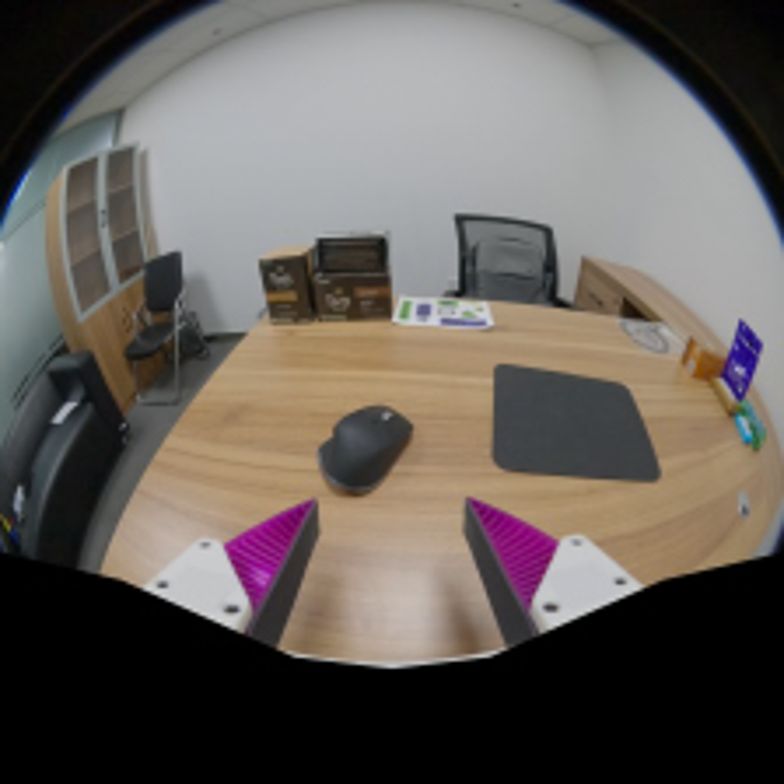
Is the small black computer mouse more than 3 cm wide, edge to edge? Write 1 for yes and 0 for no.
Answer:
1
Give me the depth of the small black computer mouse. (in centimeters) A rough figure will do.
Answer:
30 cm
